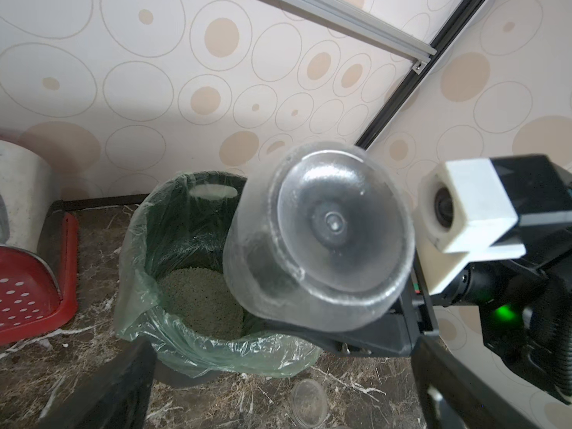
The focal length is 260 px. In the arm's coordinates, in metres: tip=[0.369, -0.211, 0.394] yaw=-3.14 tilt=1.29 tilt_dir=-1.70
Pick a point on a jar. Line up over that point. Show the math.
Jar: pixel (319, 237)
Spot straight below the gripper: below the image
Error right in the image: about 0.001 m
Error up in the image: about 0.027 m
Image right, in the arm's axes = (cos(yaw), sin(yaw)) = (cos(-3.14), sin(-3.14)) = (-1.000, -0.002)
Image up, in the arm's axes = (-sin(yaw), cos(yaw)) = (0.002, -1.000)
Move = error right * image right + error up * image up = 0.001 * (-1.000, -0.002) + 0.027 * (0.002, -1.000) = (-0.001, -0.027) m
Target = tip + move = (0.369, -0.211) + (-0.001, -0.027) = (0.368, -0.238) m
Length of the move = sqrt((-0.001)^2 + (-0.027)^2) = 0.027 m
Lined up already (within 0.02 m)? 0.027 >= 0.02, so no
